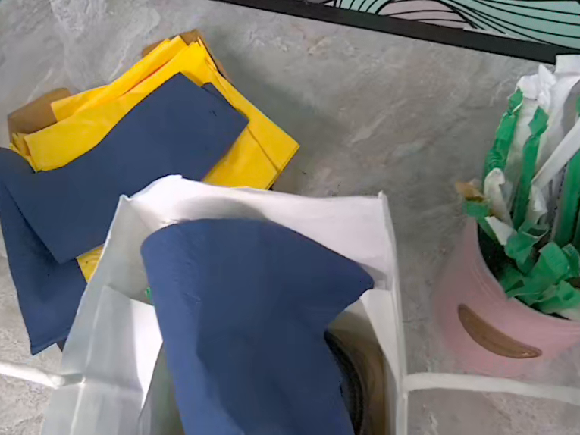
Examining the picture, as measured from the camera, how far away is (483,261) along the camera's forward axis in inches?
11.53

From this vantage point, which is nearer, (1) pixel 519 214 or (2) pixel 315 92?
(1) pixel 519 214

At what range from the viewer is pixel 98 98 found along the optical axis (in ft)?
1.766

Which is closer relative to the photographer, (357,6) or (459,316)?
(459,316)

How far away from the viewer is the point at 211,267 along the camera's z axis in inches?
7.60

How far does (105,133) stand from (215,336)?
1.259 ft

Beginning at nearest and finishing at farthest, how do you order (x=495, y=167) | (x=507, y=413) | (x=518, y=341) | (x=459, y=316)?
(x=495, y=167) < (x=518, y=341) < (x=459, y=316) < (x=507, y=413)

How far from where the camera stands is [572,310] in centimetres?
24.7

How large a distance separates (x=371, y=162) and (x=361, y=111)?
59 millimetres

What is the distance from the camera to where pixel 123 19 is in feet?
2.062

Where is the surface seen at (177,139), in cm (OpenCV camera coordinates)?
(-10.3, -6.6, 47.7)

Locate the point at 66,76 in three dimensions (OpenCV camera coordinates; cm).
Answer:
(-25.9, -15.1, 60.2)

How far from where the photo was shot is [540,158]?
0.979 feet

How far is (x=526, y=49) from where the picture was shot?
22.21 inches

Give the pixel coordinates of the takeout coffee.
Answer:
(343, 377)

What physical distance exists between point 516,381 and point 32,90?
0.578 metres

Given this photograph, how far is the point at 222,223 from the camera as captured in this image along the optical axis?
20.2 cm

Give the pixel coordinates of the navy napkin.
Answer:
(268, 411)

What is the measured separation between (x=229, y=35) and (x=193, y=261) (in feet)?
1.509
